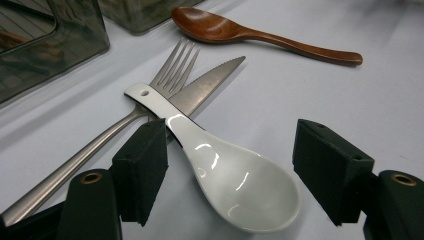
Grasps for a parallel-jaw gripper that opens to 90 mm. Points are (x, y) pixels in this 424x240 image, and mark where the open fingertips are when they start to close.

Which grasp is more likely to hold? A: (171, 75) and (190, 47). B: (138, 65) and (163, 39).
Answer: A

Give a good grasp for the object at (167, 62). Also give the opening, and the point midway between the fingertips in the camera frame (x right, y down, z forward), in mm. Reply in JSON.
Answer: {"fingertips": [[167, 85], [205, 43]], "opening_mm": 61, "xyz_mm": [-20, -48, 180]}

